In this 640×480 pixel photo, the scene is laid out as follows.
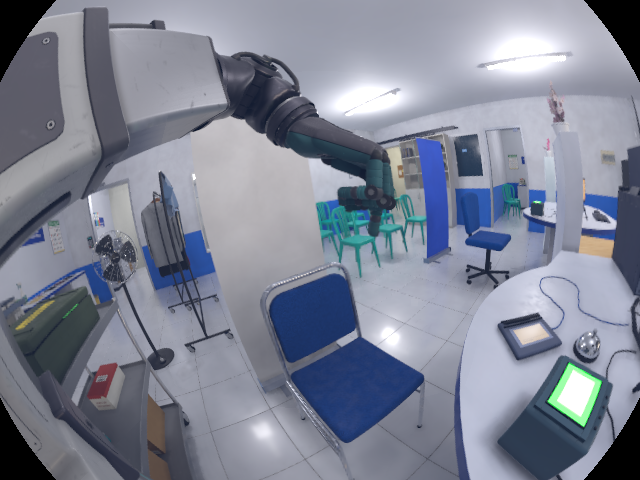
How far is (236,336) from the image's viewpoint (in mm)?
1739

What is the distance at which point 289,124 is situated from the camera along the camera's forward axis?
0.634 ft

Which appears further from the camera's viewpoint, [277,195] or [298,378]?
[277,195]

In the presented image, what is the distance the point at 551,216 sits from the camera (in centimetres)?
113.2

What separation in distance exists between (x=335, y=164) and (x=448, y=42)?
2648 mm

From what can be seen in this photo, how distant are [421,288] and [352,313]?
150.4 centimetres

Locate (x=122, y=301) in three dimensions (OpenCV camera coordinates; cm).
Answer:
(-362.4, 112.9, 264.5)

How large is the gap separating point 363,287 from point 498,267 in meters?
1.776

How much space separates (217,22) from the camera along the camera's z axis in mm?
895

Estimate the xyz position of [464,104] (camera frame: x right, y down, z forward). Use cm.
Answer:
(298.2, -279.6, 310.3)

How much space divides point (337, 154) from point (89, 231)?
4.587m

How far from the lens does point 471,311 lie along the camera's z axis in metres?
1.468

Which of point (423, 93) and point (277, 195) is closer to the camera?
point (277, 195)

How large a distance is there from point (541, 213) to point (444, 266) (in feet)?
4.697

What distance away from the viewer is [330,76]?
2241mm

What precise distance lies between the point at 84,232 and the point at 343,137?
15.288 ft

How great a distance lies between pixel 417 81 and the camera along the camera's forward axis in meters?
2.378

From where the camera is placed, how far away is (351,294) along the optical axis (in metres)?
0.913

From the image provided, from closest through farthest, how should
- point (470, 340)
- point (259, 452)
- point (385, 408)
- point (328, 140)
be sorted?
point (328, 140)
point (470, 340)
point (385, 408)
point (259, 452)

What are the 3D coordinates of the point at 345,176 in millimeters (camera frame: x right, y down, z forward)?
(636, -1584, 5179)

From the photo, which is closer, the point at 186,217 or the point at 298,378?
the point at 298,378

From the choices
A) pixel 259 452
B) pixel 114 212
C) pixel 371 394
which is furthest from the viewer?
pixel 114 212

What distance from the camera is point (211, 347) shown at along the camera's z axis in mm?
1580
